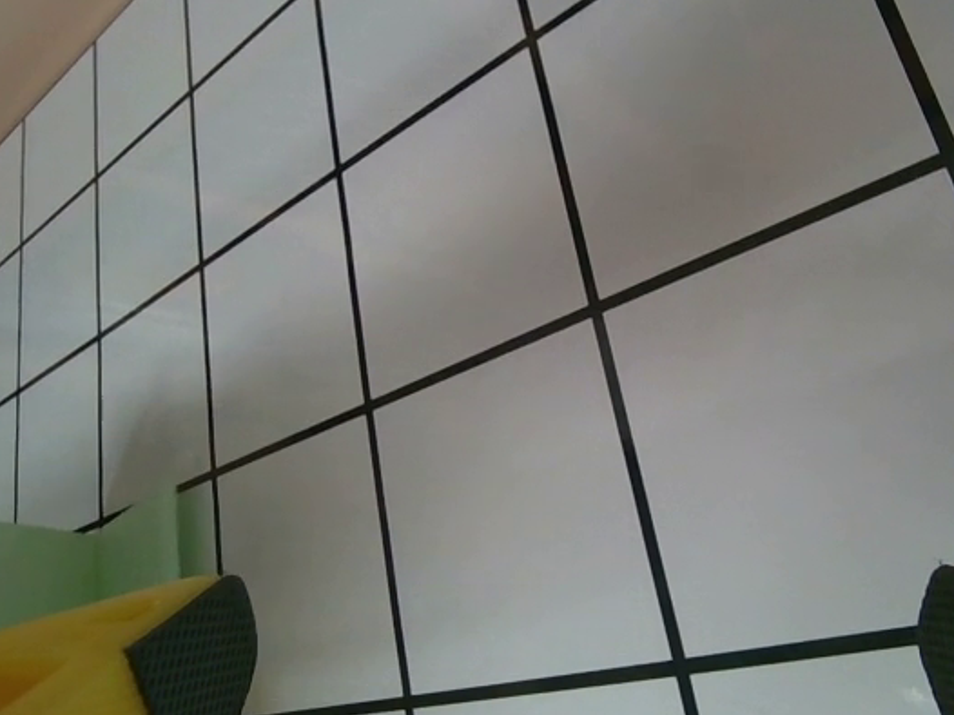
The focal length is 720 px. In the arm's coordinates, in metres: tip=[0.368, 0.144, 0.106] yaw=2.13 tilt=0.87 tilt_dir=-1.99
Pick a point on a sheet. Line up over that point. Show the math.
Sheet: pixel (91, 565)
Spot straight below the gripper: (807, 560)
Gap right in the image ~ -0.347 m
Gap up in the image ~ -0.009 m
Image right, in the arm's axes = (cos(yaw), sin(yaw)) = (cos(2.13), sin(2.13)) = (-0.531, 0.848)
Image up, in the arm's axes = (-sin(yaw), cos(yaw)) = (-0.848, -0.531)
Move = gap right * image right + gap up * image up = -0.347 * (-0.531, 0.848) + (-0.009) * (-0.848, -0.531) = (0.192, -0.289) m
New position = tip + move = (0.368, 0.144) + (0.192, -0.289) = (0.560, -0.145) m
Distance to move = sqrt(0.192**2 + (-0.289)**2) = 0.347 m
Lined up already (within 0.02 m)? 0.347 >= 0.02, so no
